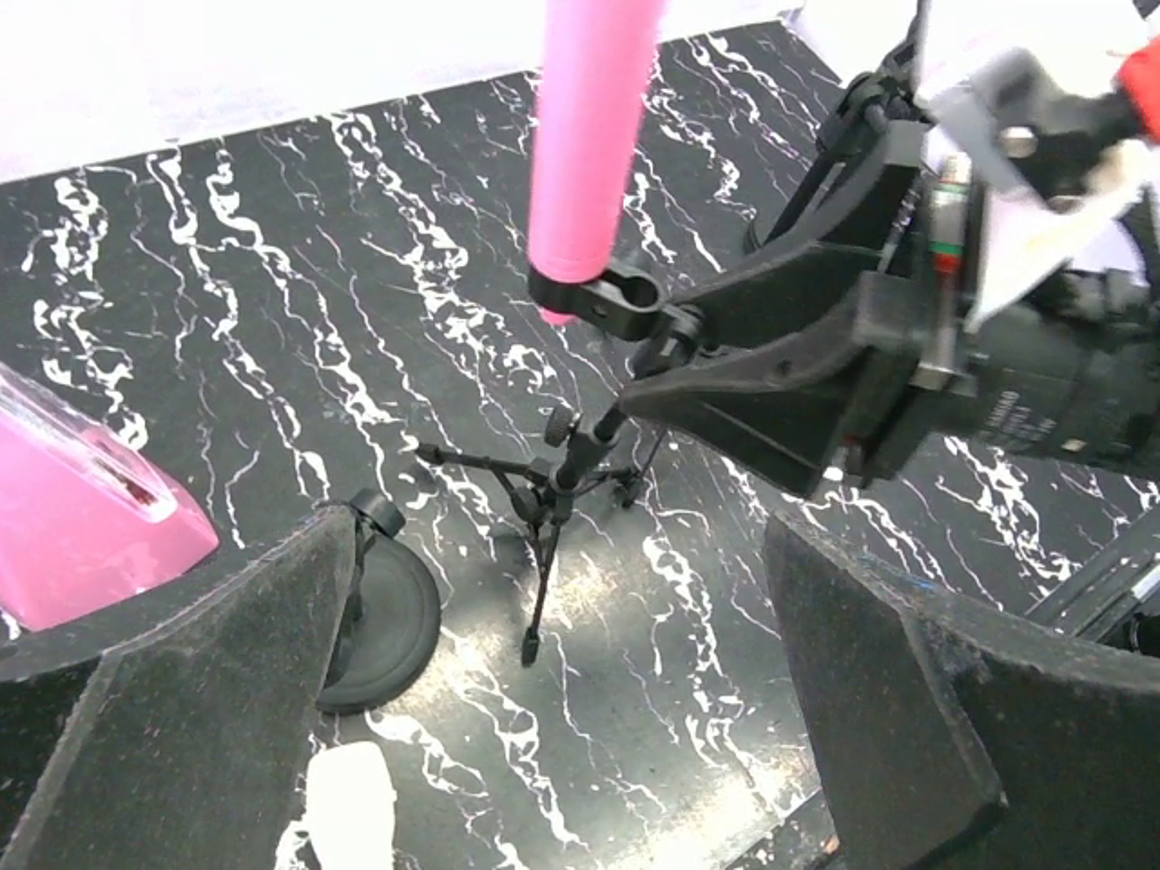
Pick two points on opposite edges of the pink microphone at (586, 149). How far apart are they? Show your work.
Actual size: about 3.1 cm
Endpoints: (533, 143), (632, 155)
Apparent size = sqrt((632 - 533)^2 + (155 - 143)^2) = 100 px
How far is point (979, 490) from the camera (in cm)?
61.3
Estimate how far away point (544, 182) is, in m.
0.23
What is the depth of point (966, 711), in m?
0.08
